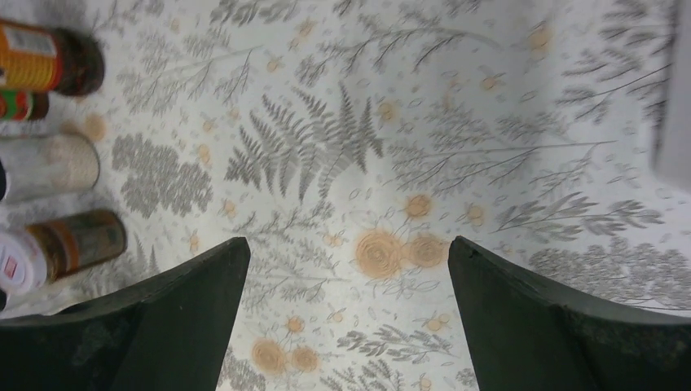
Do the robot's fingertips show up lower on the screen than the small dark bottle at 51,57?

yes

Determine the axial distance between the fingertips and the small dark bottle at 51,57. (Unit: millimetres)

around 214 mm

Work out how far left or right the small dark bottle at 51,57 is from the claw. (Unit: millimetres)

264 mm left

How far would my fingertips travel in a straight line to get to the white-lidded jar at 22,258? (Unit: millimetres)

around 327 mm

